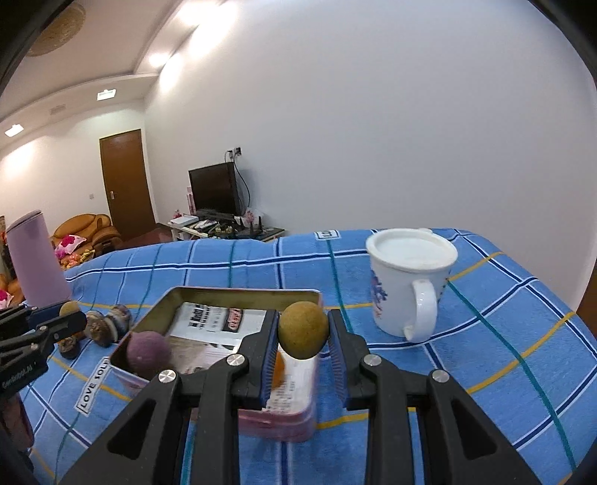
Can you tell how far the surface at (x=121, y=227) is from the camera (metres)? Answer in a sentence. It's 3.31 m away.
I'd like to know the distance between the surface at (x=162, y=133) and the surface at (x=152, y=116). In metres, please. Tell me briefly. About 0.70 m apart.
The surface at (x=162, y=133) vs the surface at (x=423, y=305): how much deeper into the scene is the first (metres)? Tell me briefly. Approximately 2.43 m.
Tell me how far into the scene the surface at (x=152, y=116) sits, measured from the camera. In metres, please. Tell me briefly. Depth: 2.71 m.
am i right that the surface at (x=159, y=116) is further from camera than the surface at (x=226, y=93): Yes
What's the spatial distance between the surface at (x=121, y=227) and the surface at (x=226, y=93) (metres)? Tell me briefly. roughly 3.37 m
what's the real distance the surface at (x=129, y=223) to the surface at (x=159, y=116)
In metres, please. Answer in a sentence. My estimate is 2.08 m.
